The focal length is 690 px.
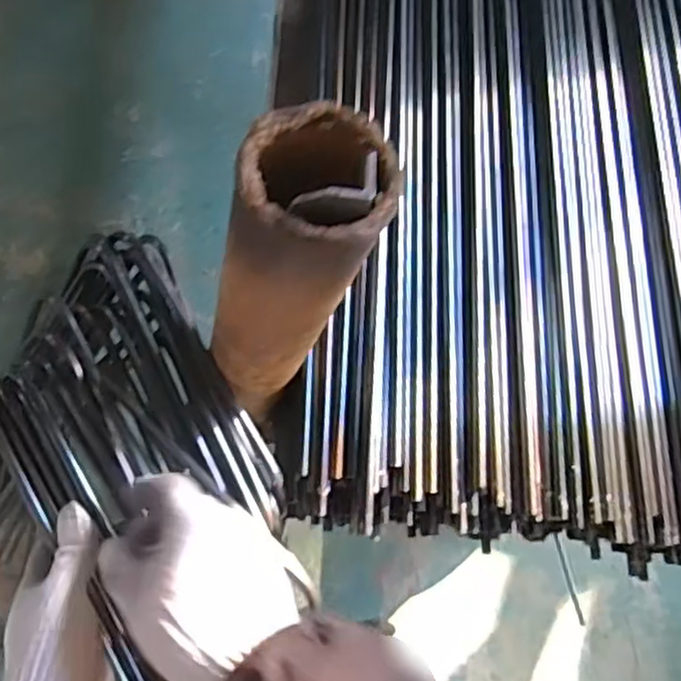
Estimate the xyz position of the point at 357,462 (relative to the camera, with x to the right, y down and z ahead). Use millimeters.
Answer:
(14, 106, 616)

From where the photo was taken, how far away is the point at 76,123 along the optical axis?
1.49 meters

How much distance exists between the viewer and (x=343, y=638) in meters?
0.39

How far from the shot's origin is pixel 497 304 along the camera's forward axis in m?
0.69

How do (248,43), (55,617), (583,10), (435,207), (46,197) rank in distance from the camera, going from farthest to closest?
(248,43) > (46,197) > (583,10) > (435,207) > (55,617)

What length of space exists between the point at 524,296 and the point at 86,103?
121.7 cm

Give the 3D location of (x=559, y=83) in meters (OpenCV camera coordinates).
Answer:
(0.248, -0.293, 0.788)

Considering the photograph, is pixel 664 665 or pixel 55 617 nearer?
pixel 55 617

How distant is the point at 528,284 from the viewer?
0.70 metres

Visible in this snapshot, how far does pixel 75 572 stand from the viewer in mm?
460

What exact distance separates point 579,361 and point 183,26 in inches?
53.49

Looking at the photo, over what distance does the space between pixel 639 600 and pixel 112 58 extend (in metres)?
1.59

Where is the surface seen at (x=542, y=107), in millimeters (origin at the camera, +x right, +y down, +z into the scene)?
(222, -259, 769)

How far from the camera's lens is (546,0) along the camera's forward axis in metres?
0.82

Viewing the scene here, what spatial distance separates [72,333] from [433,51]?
504 millimetres

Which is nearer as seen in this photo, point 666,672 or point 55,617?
point 55,617

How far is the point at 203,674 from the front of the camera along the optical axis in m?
0.39

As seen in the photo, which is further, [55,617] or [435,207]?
[435,207]

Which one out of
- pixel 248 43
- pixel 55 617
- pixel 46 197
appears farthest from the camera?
pixel 248 43

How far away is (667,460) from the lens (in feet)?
2.21

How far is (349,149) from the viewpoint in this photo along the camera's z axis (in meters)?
0.37

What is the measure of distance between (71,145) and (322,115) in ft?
4.23

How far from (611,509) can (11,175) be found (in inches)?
52.15
